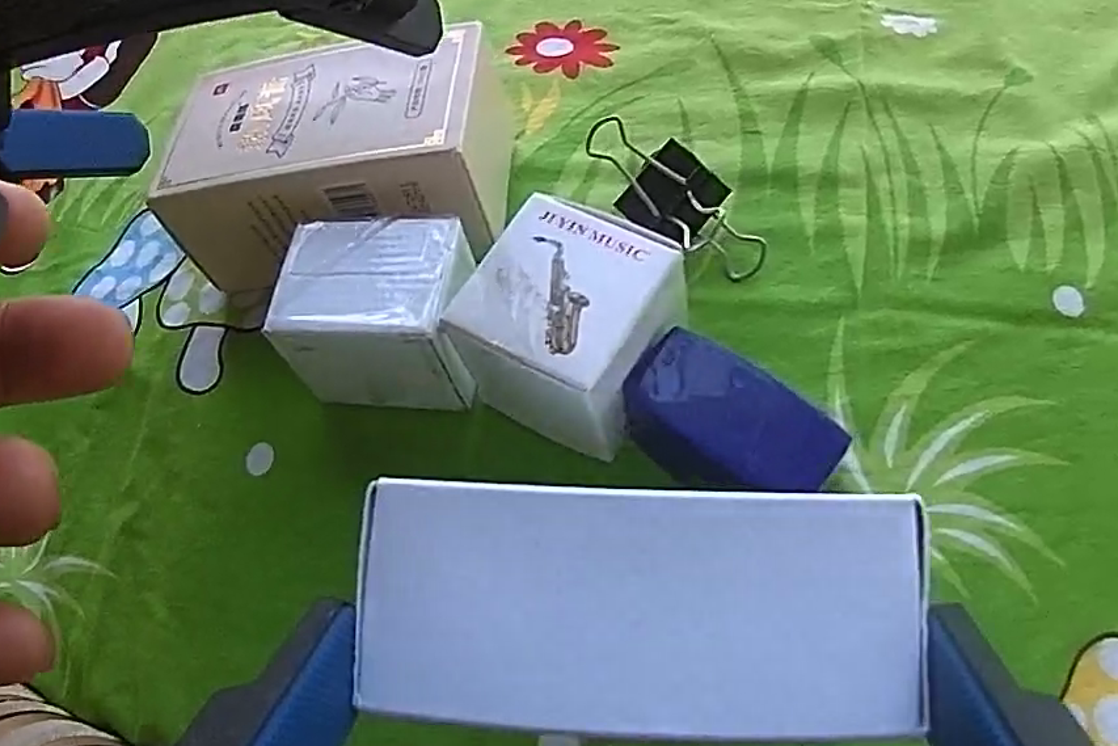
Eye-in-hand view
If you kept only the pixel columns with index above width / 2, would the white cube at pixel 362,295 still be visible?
no

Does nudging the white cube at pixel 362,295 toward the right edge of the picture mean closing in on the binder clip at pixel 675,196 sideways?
yes

